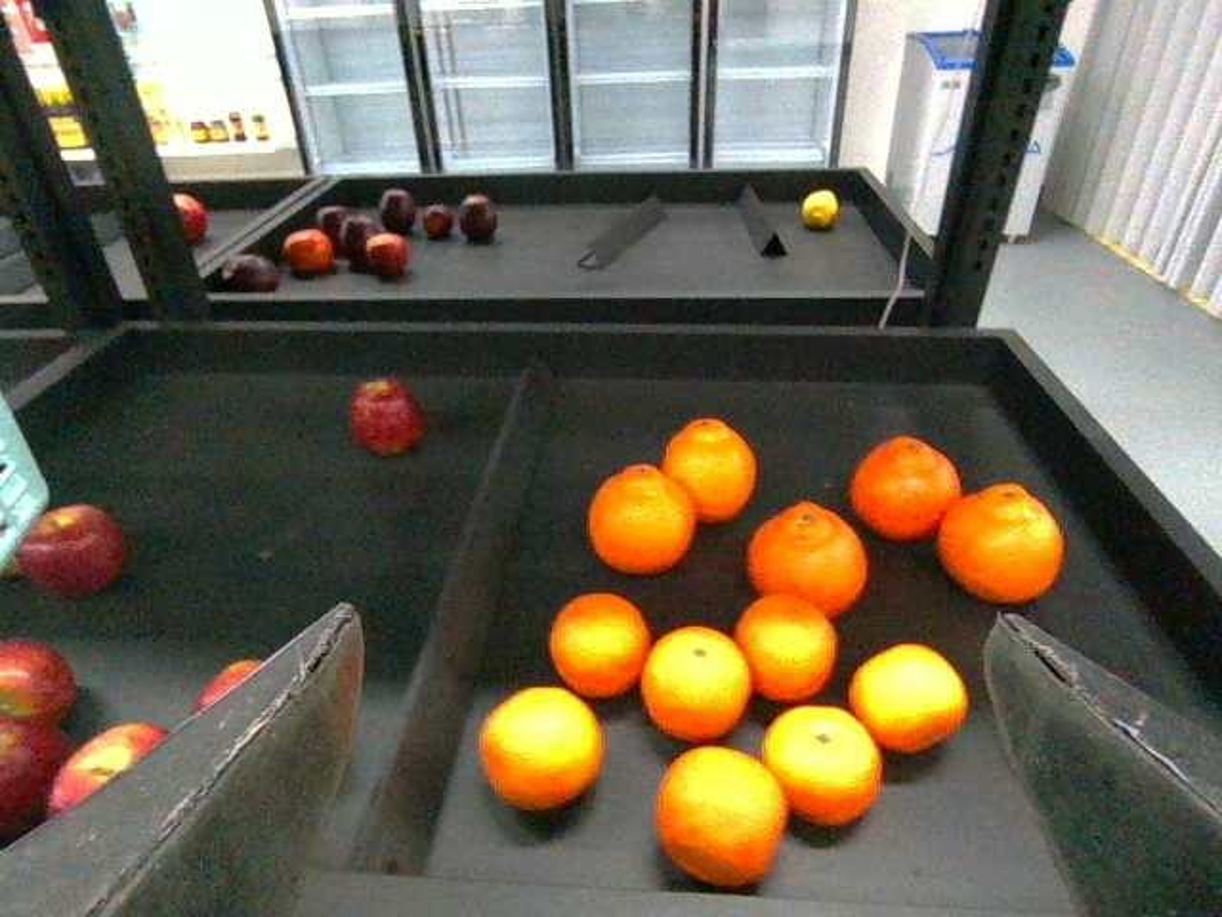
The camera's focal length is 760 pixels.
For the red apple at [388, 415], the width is 9.0 cm.
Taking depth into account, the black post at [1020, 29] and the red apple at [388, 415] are 78.7 cm apart.
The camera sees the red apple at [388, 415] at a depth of 83.9 cm.
